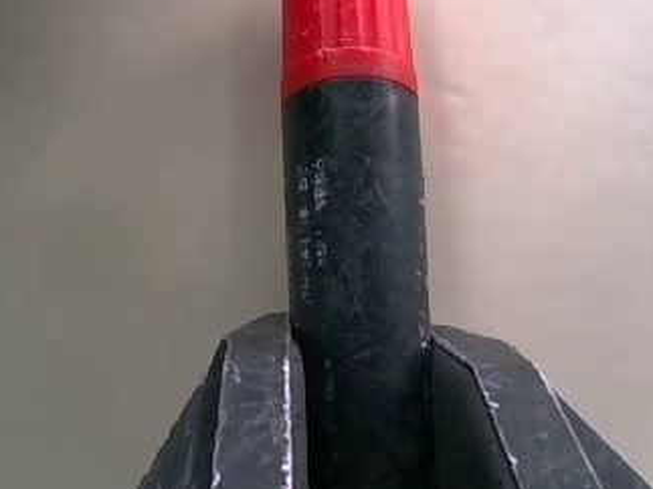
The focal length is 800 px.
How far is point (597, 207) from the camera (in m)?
0.112
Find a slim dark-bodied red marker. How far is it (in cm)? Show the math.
Location: (352, 148)
Endpoints: (291, 308), (426, 300)
Size in pixels = √((426 - 291)² + (308 - 300)²) = 135 px
Physical size ≈ 1.6 cm
Distance from the camera = focal length · physical size / size in pixels = 800 · 1.6 / 135 = 9.5 cm
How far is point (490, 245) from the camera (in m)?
0.110
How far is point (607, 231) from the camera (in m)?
0.111
